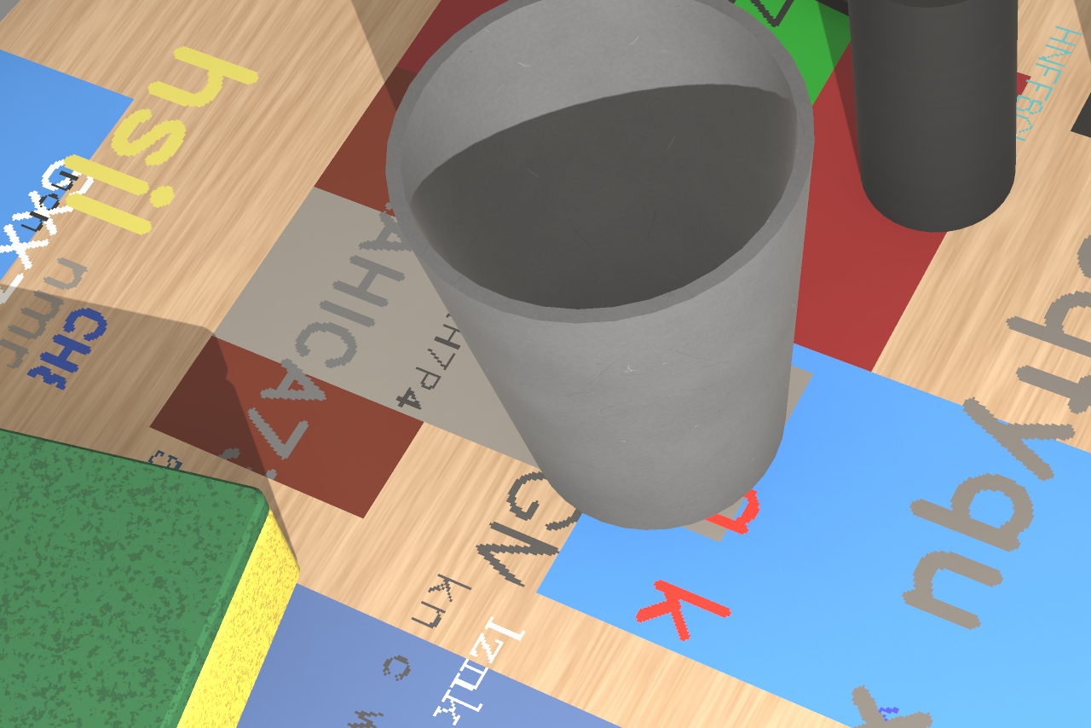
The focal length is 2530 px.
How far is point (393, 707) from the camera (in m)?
0.524
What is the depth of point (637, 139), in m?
0.520
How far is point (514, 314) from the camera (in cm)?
45.0
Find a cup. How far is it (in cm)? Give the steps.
Pixel: (614, 213)
Opposite edges: (421, 265), (801, 265)
Size in the image = 801 - 421 = 380 px
Physical size ≈ 7.3 cm
Distance = focal length * physical size / size in the image = 2530 * 7.3 / 380 = 48.6 cm
